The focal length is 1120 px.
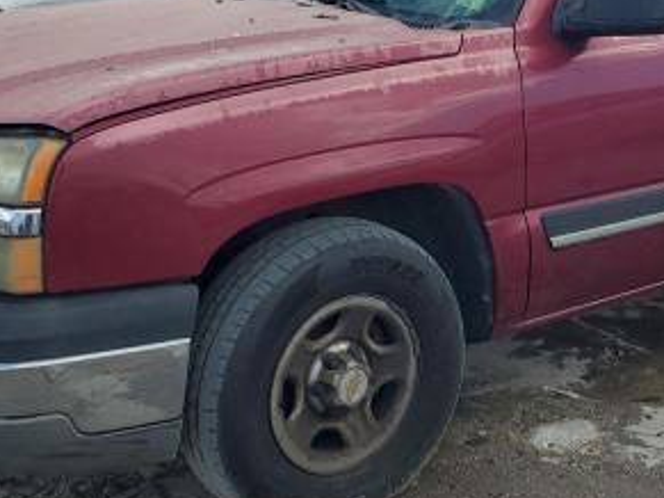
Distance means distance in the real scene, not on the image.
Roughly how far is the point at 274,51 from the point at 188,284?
2.06 feet

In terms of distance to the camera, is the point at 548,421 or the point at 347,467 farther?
the point at 548,421

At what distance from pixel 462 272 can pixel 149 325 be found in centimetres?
103

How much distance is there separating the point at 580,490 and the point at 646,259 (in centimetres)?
78

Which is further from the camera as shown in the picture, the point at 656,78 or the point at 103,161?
the point at 656,78

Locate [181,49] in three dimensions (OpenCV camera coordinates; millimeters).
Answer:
(-378, -505, 2860)

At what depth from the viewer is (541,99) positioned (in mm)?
3109

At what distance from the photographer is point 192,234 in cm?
261

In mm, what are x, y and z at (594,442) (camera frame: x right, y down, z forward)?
(817, 601, 3480)

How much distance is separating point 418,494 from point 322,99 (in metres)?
1.17

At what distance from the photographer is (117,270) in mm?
2563

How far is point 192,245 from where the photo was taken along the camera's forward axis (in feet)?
8.60

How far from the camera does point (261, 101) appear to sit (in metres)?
2.68

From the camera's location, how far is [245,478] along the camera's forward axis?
9.27 ft

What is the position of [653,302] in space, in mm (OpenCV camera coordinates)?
(1367, 232, 4690)

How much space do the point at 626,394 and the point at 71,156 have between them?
7.17ft

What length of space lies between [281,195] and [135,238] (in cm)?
37

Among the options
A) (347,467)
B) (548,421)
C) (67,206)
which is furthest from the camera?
(548,421)

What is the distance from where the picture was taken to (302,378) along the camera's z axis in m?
2.90

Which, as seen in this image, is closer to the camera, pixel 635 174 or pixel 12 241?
pixel 12 241

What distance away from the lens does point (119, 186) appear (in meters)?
2.51

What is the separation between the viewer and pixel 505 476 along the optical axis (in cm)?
329

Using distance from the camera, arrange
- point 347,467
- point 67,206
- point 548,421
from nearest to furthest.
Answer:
point 67,206, point 347,467, point 548,421
